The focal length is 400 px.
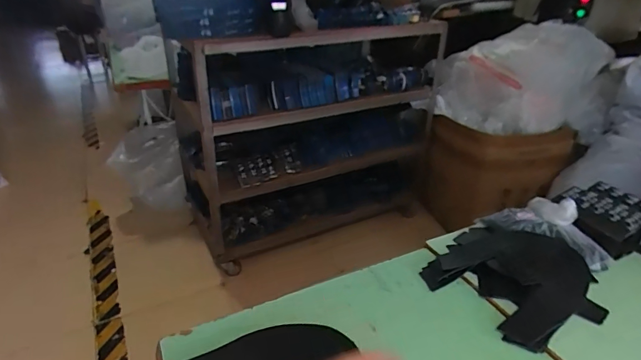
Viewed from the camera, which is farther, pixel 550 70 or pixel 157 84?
pixel 157 84

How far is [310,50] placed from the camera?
153.5 cm

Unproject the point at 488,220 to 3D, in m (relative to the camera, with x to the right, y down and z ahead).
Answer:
(0.369, 0.088, 0.882)

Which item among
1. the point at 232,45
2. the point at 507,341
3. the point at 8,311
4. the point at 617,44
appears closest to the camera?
the point at 507,341

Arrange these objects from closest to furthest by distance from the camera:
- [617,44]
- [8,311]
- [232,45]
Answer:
[232,45] → [8,311] → [617,44]

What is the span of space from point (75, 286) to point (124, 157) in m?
0.597

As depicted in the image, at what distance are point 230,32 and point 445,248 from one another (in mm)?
996

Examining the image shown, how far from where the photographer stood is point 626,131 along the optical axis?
1.714m

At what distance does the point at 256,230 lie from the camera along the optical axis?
5.932ft

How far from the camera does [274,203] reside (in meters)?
1.889

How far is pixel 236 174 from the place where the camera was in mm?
1699

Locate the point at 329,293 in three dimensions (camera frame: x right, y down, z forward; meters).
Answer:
(0.017, 0.204, 0.723)

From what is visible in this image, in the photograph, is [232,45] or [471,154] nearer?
[232,45]

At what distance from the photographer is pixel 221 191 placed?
5.419 ft

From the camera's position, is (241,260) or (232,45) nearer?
(232,45)

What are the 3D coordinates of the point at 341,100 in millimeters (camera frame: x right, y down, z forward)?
(85, -325, 1647)

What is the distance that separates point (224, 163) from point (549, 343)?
1.408 meters

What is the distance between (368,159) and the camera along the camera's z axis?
1.835m

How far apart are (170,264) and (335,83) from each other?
1.067 m

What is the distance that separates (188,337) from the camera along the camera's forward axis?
2.058 ft

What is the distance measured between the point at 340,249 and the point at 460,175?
2.291 feet

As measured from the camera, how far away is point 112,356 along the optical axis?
1.439 meters

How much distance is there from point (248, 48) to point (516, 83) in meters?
1.166
